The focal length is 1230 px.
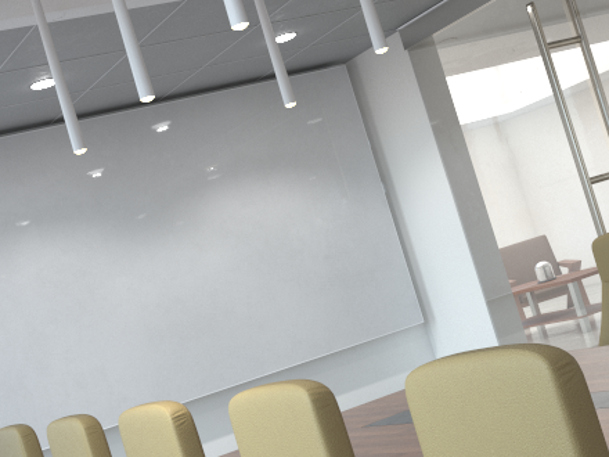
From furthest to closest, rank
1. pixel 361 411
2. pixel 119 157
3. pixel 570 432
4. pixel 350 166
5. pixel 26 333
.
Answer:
pixel 350 166 > pixel 119 157 > pixel 26 333 > pixel 361 411 > pixel 570 432

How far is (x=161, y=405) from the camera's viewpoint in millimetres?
3437

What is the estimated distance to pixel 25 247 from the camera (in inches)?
379

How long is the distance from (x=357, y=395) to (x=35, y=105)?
394 centimetres

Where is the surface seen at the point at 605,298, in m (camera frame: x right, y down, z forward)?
(1.64, 0.38, 6.80)

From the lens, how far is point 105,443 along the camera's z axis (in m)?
4.07

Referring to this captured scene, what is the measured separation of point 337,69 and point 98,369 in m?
3.60

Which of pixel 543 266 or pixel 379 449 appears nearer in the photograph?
pixel 379 449

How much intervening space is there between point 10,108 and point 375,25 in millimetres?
3784

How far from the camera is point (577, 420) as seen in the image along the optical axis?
1975 mm

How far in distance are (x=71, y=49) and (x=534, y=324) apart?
452cm

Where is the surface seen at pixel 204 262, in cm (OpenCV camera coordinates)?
(-85, 29, 1033)

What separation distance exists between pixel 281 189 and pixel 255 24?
2278 millimetres

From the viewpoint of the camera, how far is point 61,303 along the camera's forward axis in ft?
31.7

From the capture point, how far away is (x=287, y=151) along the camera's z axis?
35.8ft

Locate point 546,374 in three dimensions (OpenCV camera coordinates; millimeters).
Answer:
(385, 234, 1980)

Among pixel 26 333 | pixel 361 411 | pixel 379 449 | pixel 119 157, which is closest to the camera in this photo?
pixel 379 449

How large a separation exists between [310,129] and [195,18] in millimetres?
3089

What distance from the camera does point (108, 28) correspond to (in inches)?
302

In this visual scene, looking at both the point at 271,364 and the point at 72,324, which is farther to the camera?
the point at 271,364

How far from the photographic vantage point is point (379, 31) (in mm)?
6262

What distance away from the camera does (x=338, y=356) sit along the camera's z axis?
11.0 metres

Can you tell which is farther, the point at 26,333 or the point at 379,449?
the point at 26,333
